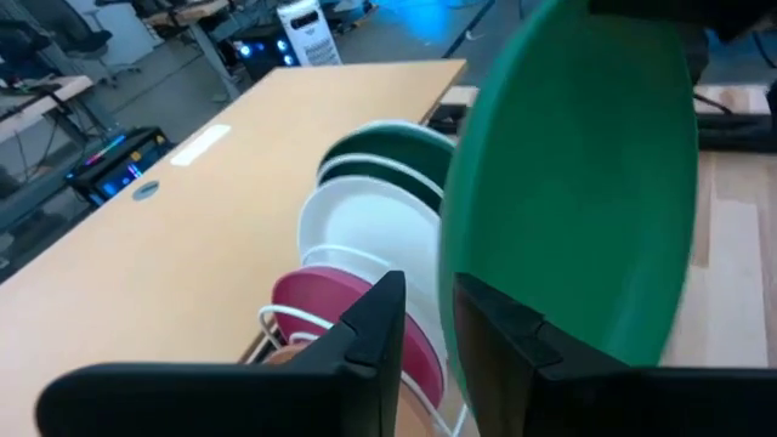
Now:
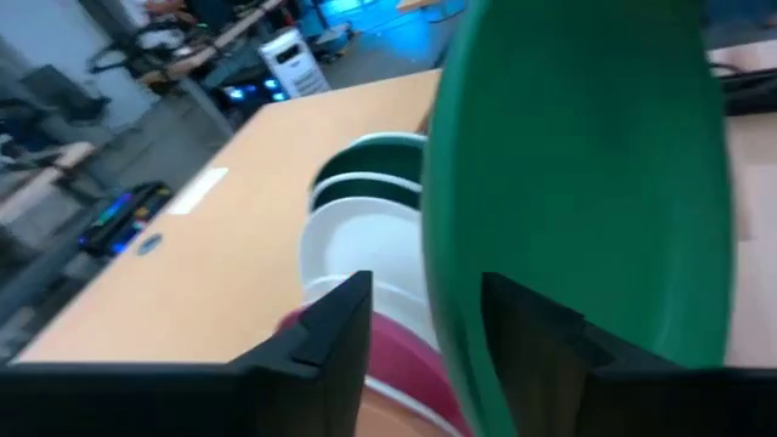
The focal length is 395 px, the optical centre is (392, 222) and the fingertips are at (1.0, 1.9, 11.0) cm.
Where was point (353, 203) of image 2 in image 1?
[359, 183]
